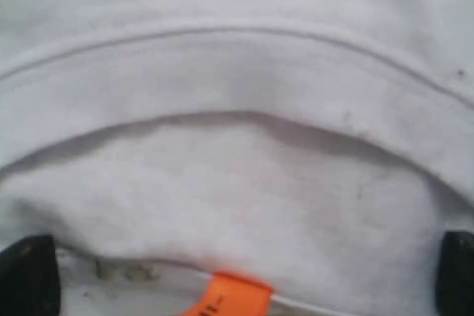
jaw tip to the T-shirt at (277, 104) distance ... 4.1 centimetres.
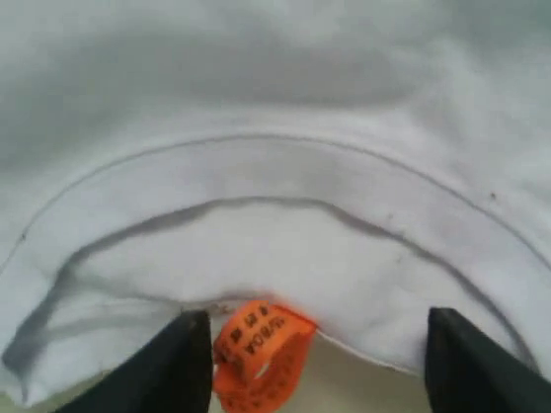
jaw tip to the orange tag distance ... 2.3 centimetres.
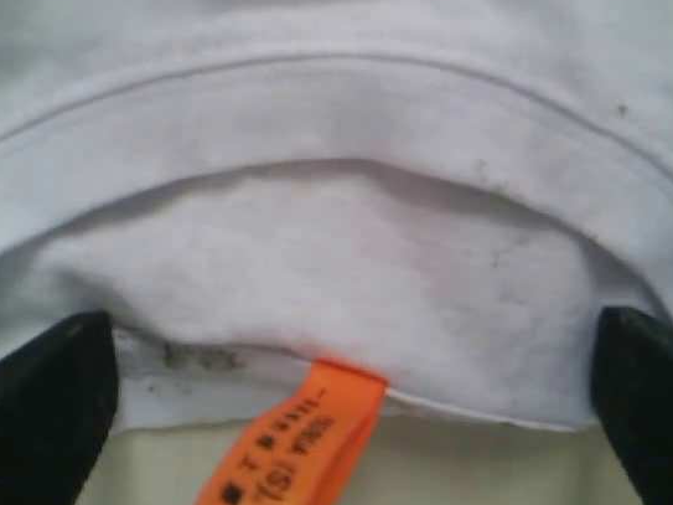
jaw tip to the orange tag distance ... 1.8 centimetres.
